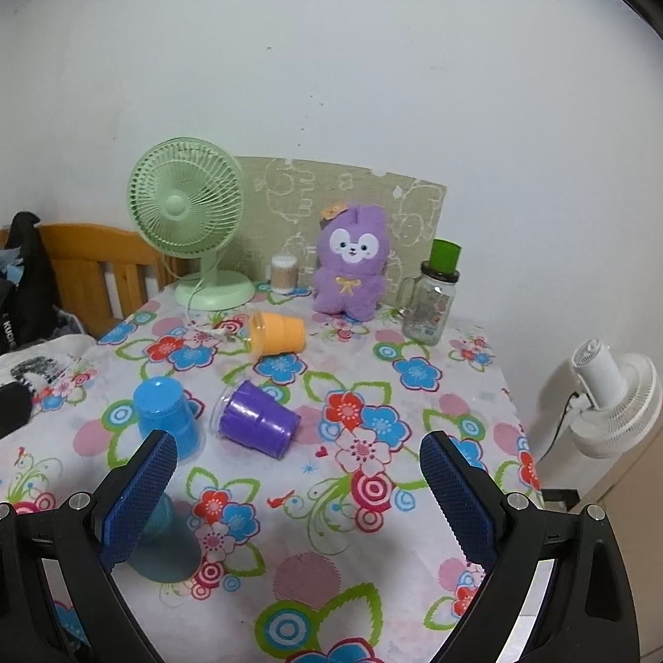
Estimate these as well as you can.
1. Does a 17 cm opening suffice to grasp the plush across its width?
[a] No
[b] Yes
[b]
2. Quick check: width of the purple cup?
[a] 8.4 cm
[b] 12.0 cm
[a]
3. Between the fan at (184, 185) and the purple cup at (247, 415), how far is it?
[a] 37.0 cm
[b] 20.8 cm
[a]
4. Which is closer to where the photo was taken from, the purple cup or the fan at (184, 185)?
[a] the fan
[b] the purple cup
[b]
